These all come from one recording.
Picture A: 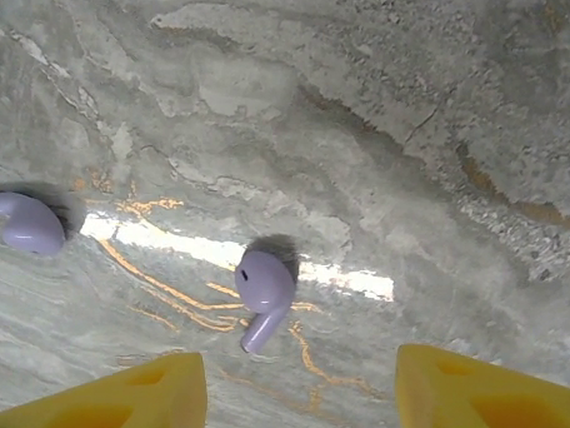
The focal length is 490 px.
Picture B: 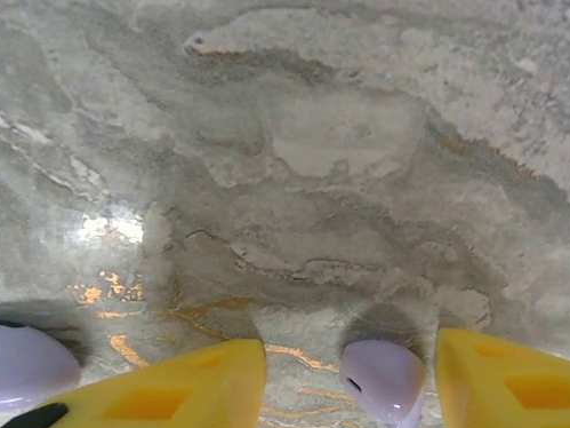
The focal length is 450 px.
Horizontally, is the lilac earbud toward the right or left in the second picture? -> Right.
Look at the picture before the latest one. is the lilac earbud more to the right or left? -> Left.
